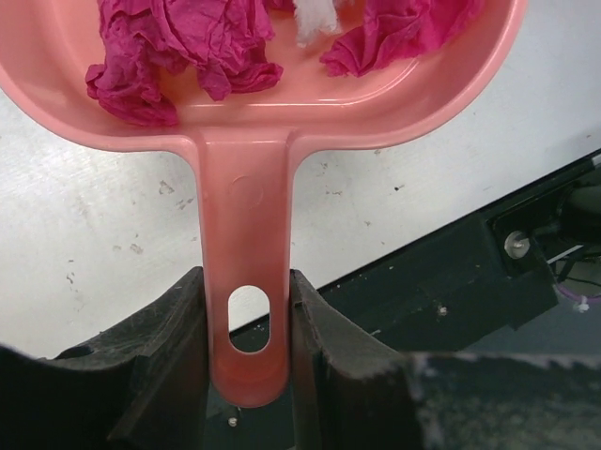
At what distance from the camera does the pink dustpan at pixel (247,196) appear (millimetres)? No need to be exact. Return JSON.
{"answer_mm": 110}
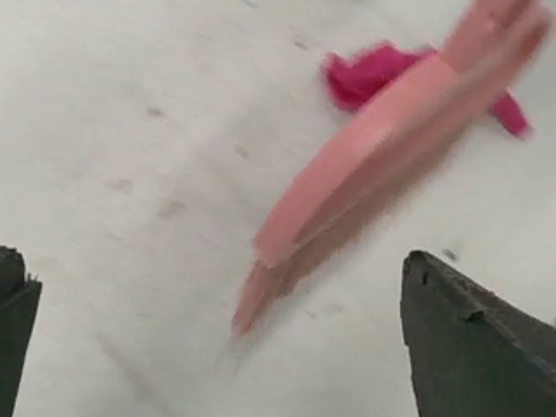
At what distance from the camera does the brush at pixel (407,127) appear (millimetres)? No need to be exact. Return JSON.
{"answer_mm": 195}
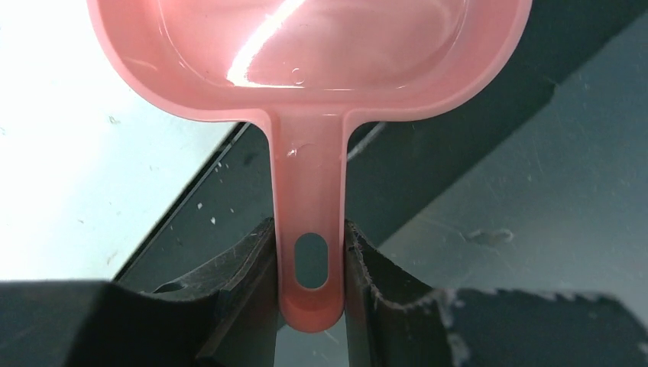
At what distance from the camera does the spot at (220,131) appear (millimetres)? No need to be exact. Return JSON.
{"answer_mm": 211}
